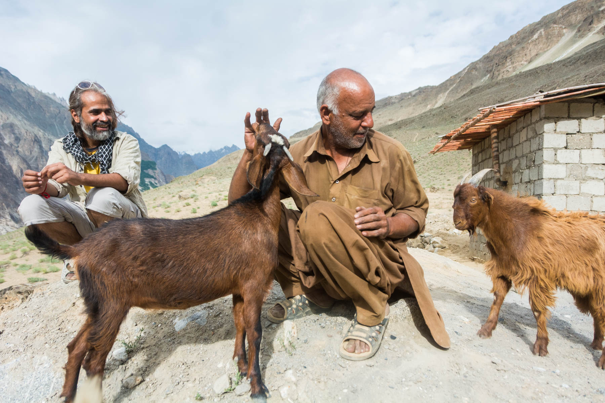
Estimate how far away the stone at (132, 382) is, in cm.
239.1
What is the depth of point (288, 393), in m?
2.248
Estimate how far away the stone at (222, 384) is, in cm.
227.0
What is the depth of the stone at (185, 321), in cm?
321.3
